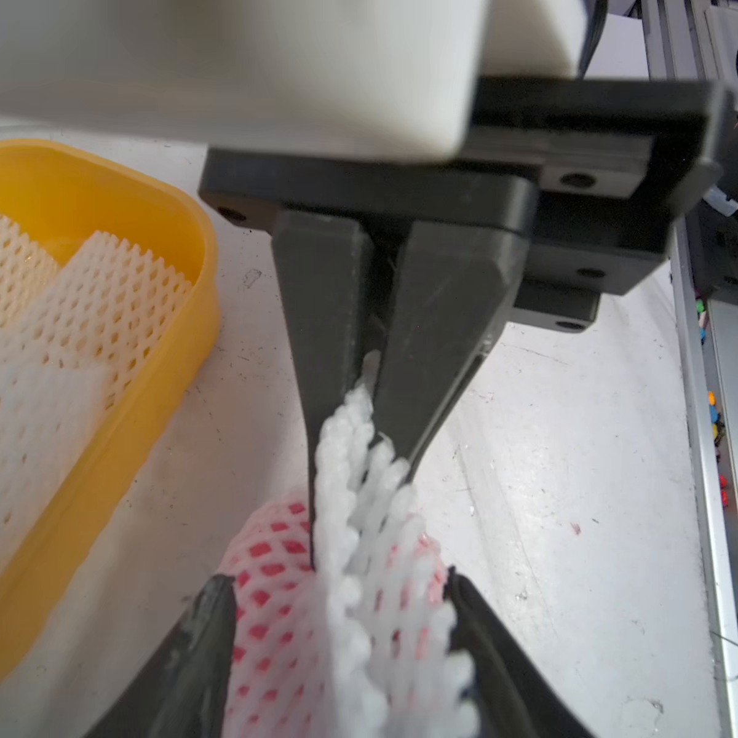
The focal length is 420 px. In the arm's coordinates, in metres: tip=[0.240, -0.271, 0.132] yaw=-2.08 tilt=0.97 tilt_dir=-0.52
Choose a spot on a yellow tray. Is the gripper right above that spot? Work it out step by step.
Yellow tray: pixel (64, 193)
Going straight down, the gripper lands at: (342, 603)
Gap right in the picture ≈ -0.160 m
Gap up in the picture ≈ 0.196 m
Picture right, in the arm's axes = (cos(yaw), sin(yaw)) = (cos(-2.08), sin(-2.08)) = (-0.487, -0.873)
Picture up, in the arm's axes = (-sin(yaw), cos(yaw)) = (0.873, -0.487)
Move = gap right × picture right + gap up × picture up = -0.160 × (-0.487, -0.873) + 0.196 × (0.873, -0.487) = (0.249, 0.044) m
Target = tip + move = (0.240, -0.271) + (0.249, 0.044) = (0.489, -0.227) m
Length of the move = √(0.249² + 0.044²) = 0.253 m
Lined up (within 0.02 m)? 0.253 ≥ 0.02, so no
